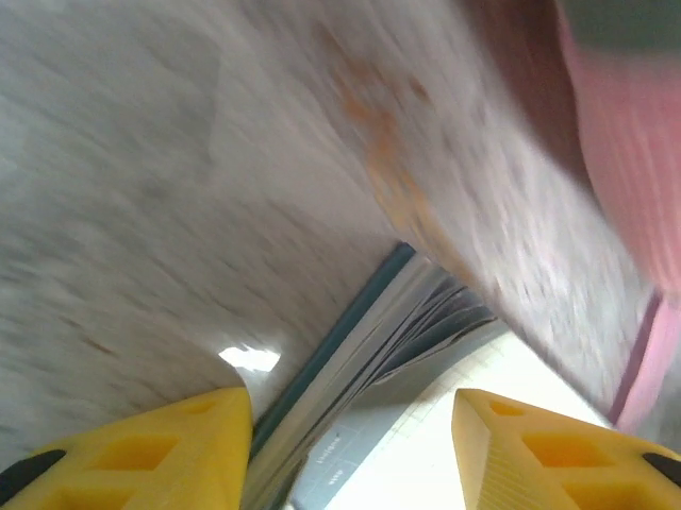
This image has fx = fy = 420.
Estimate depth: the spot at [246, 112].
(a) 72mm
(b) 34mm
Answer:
a
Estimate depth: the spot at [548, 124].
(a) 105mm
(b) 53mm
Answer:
a
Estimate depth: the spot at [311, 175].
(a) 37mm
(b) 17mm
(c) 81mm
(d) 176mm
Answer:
c
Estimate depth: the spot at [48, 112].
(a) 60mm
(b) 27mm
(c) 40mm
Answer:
a
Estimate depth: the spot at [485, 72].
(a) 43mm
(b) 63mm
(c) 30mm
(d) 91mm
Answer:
d
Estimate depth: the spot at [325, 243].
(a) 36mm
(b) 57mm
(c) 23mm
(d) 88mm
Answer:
d
